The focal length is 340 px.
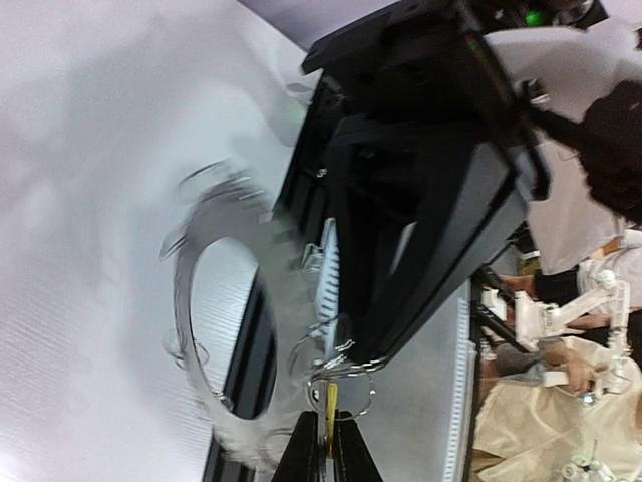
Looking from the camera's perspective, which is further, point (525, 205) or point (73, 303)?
point (73, 303)

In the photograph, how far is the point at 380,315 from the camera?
0.099 m

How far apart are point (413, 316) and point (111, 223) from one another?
11.55 inches

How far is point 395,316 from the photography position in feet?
0.312

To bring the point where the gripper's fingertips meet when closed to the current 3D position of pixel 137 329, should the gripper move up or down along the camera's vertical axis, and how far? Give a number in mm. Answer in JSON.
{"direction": "down", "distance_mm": 25}

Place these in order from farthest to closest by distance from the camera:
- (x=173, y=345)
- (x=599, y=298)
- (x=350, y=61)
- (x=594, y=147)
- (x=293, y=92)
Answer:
(x=599, y=298)
(x=293, y=92)
(x=173, y=345)
(x=350, y=61)
(x=594, y=147)

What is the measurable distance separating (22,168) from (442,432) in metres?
0.714

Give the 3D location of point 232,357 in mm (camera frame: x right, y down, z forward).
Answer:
(-83, 118, 334)

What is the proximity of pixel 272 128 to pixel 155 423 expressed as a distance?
0.384m

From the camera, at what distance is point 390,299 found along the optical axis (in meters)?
0.098

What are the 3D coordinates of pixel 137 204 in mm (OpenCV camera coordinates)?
(-174, -38, 309)

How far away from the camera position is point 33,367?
207 mm

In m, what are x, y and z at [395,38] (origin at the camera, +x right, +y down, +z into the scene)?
(0.022, -0.054, 0.079)

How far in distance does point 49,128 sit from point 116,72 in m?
0.107

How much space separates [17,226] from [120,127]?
0.492 feet

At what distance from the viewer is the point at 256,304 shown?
0.371m

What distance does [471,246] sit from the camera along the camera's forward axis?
0.312 ft

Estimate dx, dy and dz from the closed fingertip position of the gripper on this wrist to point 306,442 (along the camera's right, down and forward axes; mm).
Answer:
(-4, -6, -20)

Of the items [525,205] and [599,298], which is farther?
[599,298]

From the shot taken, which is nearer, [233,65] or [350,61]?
[350,61]

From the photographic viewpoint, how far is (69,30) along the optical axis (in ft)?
0.927

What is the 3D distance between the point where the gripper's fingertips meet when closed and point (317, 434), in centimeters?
1.0

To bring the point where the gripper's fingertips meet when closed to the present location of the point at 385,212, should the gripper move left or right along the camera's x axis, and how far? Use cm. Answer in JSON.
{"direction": "right", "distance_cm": 2.4}

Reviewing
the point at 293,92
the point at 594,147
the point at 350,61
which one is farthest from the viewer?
the point at 293,92

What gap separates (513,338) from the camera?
794mm

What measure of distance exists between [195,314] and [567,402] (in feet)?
2.855

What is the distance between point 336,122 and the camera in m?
0.498
